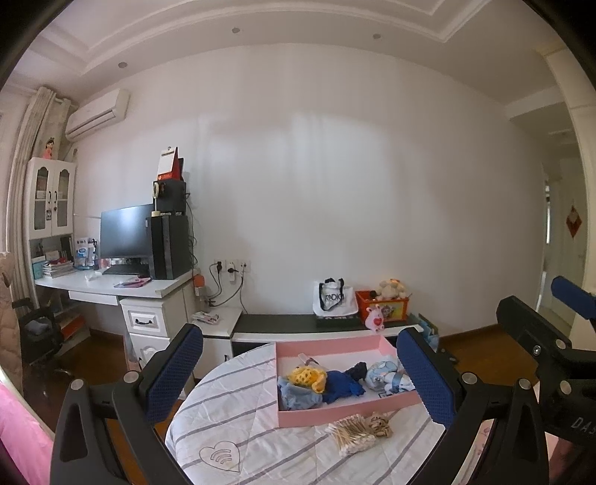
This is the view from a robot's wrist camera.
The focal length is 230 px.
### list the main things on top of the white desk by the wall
monitor, keyboard, black PC tower, books

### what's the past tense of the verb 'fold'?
folded

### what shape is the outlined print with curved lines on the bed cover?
a heart

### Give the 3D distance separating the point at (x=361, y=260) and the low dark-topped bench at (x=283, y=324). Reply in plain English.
The point at (x=361, y=260) and the low dark-topped bench at (x=283, y=324) sit about 0.66 m from each other.

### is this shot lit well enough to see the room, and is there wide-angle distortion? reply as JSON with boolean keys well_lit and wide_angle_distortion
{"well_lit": true, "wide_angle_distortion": true}

